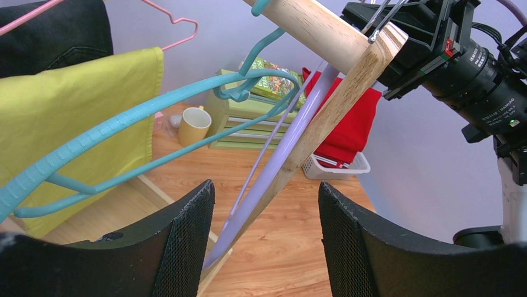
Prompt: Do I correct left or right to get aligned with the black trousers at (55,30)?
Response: Left

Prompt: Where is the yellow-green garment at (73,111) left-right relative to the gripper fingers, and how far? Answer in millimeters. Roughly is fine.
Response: Left by 236 millimeters

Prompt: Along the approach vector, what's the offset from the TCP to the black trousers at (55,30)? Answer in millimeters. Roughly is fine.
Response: ~252 millimeters

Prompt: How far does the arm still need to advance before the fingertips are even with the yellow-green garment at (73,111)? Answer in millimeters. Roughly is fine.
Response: ~160 millimeters

